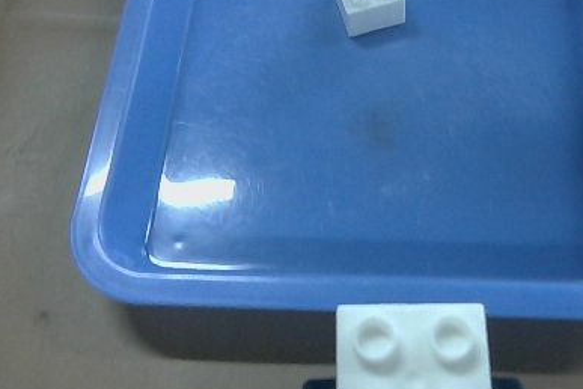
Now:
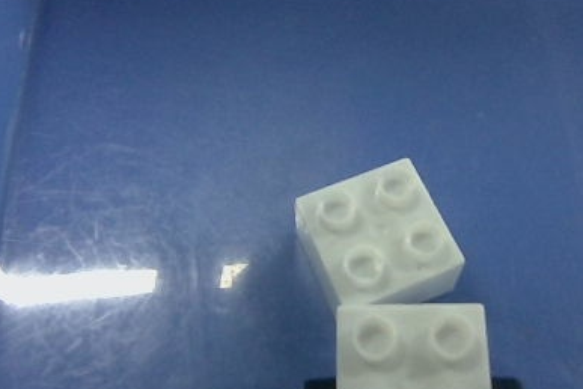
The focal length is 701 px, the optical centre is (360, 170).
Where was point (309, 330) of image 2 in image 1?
[334, 34]
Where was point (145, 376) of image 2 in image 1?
[260, 46]
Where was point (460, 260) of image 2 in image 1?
out of view
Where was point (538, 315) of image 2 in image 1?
[444, 35]
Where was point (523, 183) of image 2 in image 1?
out of view
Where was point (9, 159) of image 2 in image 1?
out of view
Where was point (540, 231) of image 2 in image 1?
[455, 1]
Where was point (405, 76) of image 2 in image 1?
out of view
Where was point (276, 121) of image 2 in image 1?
out of view
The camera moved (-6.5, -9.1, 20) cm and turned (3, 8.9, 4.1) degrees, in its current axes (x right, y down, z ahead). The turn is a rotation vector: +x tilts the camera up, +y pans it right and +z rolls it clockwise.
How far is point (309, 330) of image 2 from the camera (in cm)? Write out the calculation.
Match in image 1: (334, 34)
Lens distortion: small
With the camera's turn undone = (334, 34) rotated by (-3, -8.9, -4.1) degrees = (216, 76)
Shift in y = 76 - 330 = -254 px
Pixels from centre = 76 - 170 = -94 px
Depth = (focal length * move down - pixels from centre * move ahead) / shift = (701 * (-9.1) - (-94) * 20) / (-254) = (-6379.1 - (-1880)) / (-254) = -4499.1 / (-254) = 17.7 cm
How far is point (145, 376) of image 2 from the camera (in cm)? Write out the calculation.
Match in image 1: (260, 46)
Lens distortion: small
With the camera's turn undone = (260, 46) rotated by (-3, -8.9, -4.1) degrees = (139, 91)
Shift in y = 91 - 376 = -285 px
Pixels from centre = 91 - 170 = -79 px
Depth = (focal length * move down - pixels from centre * move ahead) / shift = (701 * (-9.1) - (-79) * 20) / (-285) = (-6379.1 - (-1580)) / (-285) = -4799.1 / (-285) = 16.8 cm
